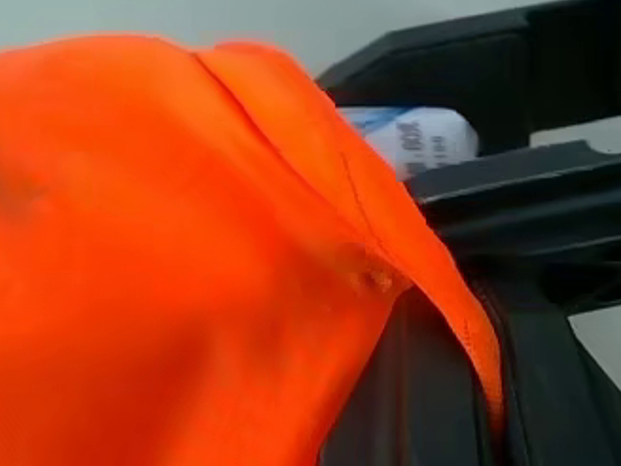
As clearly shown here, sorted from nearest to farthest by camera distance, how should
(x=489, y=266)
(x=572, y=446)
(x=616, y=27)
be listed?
(x=572, y=446)
(x=489, y=266)
(x=616, y=27)

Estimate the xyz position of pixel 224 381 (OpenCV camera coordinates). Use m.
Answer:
(-0.012, 0.020, 0.104)

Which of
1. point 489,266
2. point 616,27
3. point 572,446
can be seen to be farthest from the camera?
point 616,27

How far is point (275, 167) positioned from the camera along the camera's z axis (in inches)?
3.98

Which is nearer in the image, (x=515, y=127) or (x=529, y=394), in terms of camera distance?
(x=529, y=394)

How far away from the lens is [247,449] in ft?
0.331

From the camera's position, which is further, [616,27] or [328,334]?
[616,27]

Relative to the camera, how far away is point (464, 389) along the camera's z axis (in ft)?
0.223

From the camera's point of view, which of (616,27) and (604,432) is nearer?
(604,432)

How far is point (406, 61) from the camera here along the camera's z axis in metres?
0.126

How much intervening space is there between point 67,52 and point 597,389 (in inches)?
3.65

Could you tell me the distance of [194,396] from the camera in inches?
4.15

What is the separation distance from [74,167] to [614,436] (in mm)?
83

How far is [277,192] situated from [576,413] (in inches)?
2.07

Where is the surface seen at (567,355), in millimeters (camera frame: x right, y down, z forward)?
(24, 12, 69)

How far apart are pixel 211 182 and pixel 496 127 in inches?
2.34

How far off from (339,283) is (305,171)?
18 mm

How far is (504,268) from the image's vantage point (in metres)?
0.094

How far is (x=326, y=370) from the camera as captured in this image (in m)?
0.099

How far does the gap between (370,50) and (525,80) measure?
0.097ft

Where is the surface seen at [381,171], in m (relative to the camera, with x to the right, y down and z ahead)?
(0.008, -0.007, 0.088)

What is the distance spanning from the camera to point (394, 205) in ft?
0.277

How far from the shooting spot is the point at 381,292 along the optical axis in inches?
3.79
